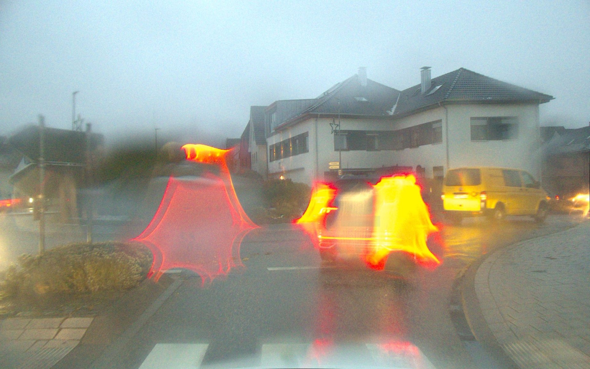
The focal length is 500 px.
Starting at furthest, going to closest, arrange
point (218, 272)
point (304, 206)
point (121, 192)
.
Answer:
point (304, 206) → point (121, 192) → point (218, 272)

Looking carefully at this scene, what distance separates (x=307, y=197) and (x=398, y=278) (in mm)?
17904

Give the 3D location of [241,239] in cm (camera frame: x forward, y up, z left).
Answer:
(1296, -144, 154)

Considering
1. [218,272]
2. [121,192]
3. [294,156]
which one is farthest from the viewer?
[294,156]

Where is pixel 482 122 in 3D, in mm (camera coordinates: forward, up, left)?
(37268, 4194, -13735)

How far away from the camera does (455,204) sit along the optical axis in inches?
675

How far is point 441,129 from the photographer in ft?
123

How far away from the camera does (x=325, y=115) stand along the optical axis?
42.1 meters

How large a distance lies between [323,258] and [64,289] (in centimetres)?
412

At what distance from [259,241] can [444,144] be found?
27.9 meters

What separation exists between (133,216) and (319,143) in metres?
26.0

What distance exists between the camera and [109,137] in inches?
293

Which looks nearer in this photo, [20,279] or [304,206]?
[20,279]

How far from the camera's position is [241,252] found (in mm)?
10610

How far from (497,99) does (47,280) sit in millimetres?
35954

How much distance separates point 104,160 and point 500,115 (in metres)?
35.2

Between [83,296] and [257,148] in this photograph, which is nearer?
[83,296]

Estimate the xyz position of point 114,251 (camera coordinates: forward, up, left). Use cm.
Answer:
(670, -91, 250)

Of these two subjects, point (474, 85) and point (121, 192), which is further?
point (474, 85)

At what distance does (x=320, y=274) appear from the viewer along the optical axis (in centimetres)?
841

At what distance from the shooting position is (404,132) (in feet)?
141

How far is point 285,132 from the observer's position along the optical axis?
49398 mm

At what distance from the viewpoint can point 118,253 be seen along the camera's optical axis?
22.0 feet
